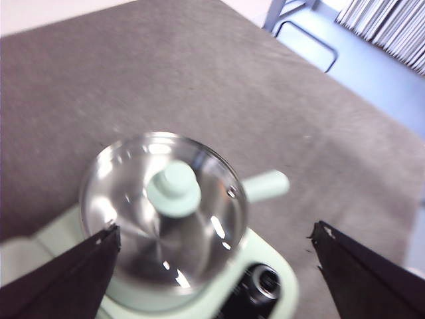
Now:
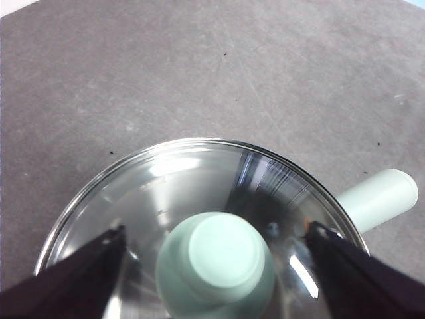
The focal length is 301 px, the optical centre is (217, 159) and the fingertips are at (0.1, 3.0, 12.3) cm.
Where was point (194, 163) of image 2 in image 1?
[168, 150]
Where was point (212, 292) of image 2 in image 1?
[172, 188]
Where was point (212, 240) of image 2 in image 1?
[175, 171]
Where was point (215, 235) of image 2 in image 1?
[176, 169]
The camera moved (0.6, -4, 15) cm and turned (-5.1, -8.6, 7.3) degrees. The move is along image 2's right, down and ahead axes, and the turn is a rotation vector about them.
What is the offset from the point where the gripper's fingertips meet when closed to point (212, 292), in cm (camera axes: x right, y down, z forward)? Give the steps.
Same point in image 1: (172, 188)
Lens distortion: small
Without the rotation = (172, 188) rotated by (5.1, 8.6, -7.3) degrees = (220, 164)
Disparity in y = 164 - 292 = -128 px
Pixels from centre = 164 - 159 = 5 px
Depth = (focal length * move down - pixels from centre * move ahead) / disparity = (301 * (-4) - 5 * 15) / (-128) = (-1204 - 75) / (-128) = -1279 / (-128) = 10.0 cm
Right of the camera = (x - centre x) * depth / focal length = (212 - 217) * 10.0 / 301 = -0.2 cm
Down from the camera = (y - centre y) * depth / focal length = (292 - 159) * 10.0 / 301 = 4.4 cm
Offset = (right, down, depth) - fingertips = (-0.2, 4.4, 10.0) - (0.1, 3.0, 12.3) = (-0.3, 1.4, -2.3) cm
Is that point where the fingertips would close? maybe
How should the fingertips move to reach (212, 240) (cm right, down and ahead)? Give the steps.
Same point in image 1: (175, 171)
Lens distortion: small
Without the rotation = (175, 171) rotated by (5.1, 8.6, -7.3) degrees = (221, 147)
Disparity in y = 147 - 240 = -93 px
Pixels from centre = 147 - 159 = -12 px
Depth = (focal length * move down - pixels from centre * move ahead) / disparity = (301 * (-4) - (-12) * 15) / (-93) = (-1204 - (-180)) / (-93) = -1024 / (-93) = 11.0 cm
Right of the camera = (x - centre x) * depth / focal length = (212 - 217) * 11.0 / 301 = -0.2 cm
Down from the camera = (y - centre y) * depth / focal length = (240 - 159) * 11.0 / 301 = 3.0 cm
Offset = (right, down, depth) - fingertips = (-0.2, 3.0, 11.0) - (0.1, 3.0, 12.3) = (-0.3, 0.0, -1.3) cm
Is that point where the fingertips would close? yes
